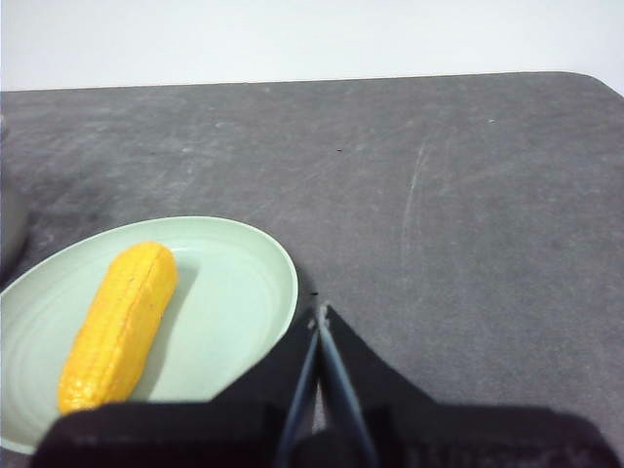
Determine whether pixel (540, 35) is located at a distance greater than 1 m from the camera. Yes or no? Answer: no
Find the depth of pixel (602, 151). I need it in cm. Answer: It's about 46.9 cm away.
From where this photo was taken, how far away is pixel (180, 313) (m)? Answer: That's 0.301 m.
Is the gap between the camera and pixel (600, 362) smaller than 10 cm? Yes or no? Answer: no
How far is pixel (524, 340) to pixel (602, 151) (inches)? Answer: Somewhere around 12.1 in.
